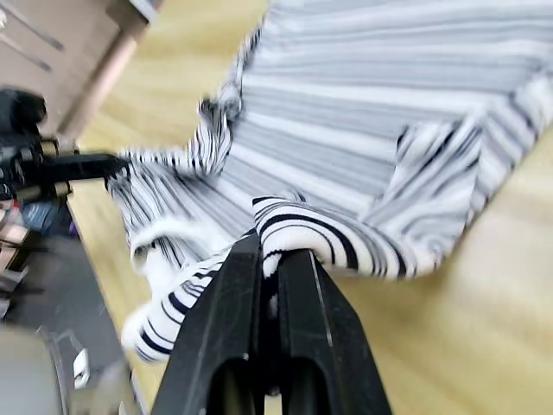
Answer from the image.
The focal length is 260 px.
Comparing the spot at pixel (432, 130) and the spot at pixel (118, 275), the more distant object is the spot at pixel (118, 275).
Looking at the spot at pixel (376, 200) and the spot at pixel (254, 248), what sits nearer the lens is the spot at pixel (254, 248).
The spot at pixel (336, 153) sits 19.2 centimeters from the camera.
